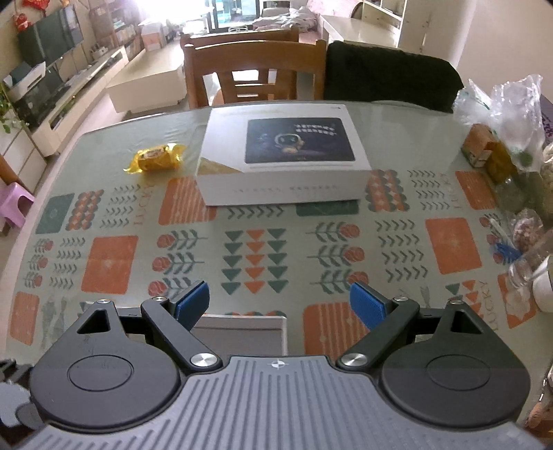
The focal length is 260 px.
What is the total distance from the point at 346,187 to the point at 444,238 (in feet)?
0.644

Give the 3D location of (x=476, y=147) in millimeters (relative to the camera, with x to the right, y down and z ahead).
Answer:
(446, -169, 438)

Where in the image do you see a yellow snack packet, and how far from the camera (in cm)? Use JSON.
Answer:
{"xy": [156, 157], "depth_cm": 43.0}

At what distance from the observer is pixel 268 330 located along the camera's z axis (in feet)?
0.971

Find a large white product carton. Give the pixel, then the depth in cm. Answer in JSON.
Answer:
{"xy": [283, 163], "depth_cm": 36.2}

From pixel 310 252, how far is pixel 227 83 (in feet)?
1.964

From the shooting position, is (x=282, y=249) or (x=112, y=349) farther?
(x=282, y=249)

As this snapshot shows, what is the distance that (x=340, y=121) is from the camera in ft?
1.376

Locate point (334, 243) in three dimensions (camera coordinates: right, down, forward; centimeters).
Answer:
(8.0, 3.1, 37.5)

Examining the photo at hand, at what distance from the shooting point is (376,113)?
22.21 inches

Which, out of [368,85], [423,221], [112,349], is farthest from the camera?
[368,85]

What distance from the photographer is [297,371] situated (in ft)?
0.175

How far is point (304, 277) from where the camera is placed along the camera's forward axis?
13.65 inches

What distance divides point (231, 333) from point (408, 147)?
1.629 feet

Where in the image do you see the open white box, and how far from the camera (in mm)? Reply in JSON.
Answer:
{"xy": [241, 328], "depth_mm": 295}

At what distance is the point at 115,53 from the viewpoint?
2354 millimetres

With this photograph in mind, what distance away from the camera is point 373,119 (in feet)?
1.796

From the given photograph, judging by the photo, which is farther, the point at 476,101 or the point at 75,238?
the point at 476,101

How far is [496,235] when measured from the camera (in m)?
0.372

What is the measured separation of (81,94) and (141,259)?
299.3 cm
